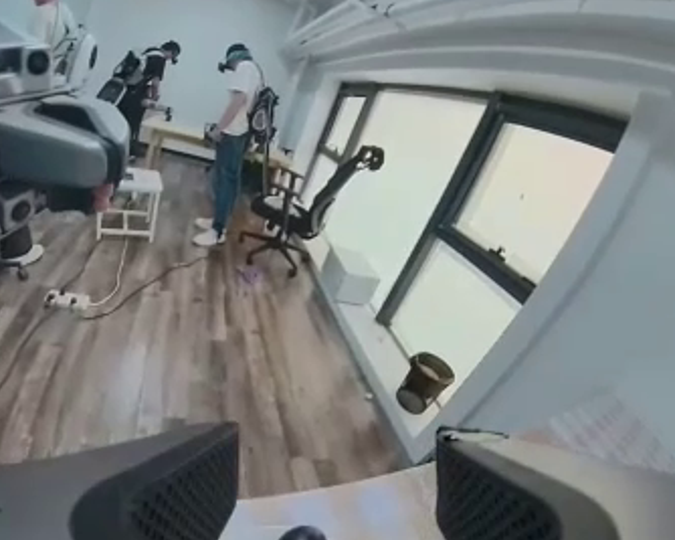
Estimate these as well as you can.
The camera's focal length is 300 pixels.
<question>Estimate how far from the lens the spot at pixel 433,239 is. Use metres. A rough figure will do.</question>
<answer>1.96 m.</answer>
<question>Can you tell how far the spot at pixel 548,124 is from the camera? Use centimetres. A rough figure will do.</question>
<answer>130 cm.</answer>
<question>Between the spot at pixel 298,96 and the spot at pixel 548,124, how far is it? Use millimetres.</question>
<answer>3852 mm.</answer>
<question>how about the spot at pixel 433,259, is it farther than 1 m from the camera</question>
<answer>Yep.</answer>
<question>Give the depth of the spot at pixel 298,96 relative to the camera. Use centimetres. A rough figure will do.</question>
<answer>422 cm.</answer>
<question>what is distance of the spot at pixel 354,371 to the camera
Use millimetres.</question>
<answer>1851 mm.</answer>
